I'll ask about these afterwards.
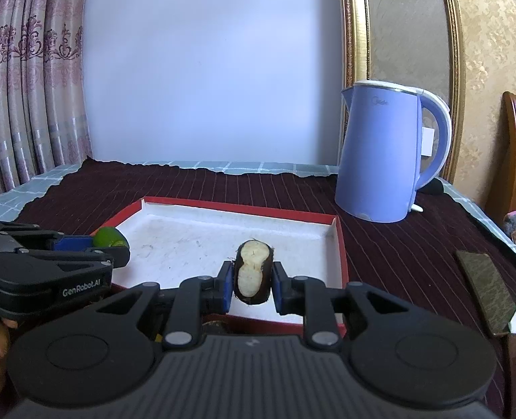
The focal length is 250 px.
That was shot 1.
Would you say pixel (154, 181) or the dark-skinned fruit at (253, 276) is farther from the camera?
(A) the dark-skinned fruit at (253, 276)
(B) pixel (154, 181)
B

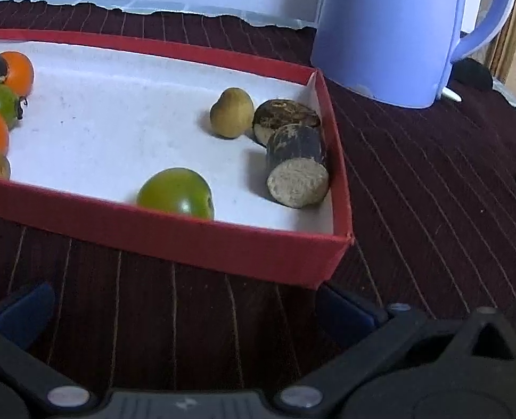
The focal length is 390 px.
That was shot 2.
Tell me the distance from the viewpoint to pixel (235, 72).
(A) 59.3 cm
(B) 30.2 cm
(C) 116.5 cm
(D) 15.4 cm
B

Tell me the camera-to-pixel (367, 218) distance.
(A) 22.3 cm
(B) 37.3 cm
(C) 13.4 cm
A

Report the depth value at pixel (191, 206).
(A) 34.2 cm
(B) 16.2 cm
B

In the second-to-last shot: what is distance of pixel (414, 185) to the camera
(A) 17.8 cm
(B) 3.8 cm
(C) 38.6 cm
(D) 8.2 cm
C

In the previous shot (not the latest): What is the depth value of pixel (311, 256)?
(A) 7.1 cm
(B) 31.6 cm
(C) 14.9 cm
B

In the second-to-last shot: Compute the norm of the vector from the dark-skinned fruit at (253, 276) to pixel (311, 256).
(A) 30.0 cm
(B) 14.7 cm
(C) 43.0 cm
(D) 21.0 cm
D

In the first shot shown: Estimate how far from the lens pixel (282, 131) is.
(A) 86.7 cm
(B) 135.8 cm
A

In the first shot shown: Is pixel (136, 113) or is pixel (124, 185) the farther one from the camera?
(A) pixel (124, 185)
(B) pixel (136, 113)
B

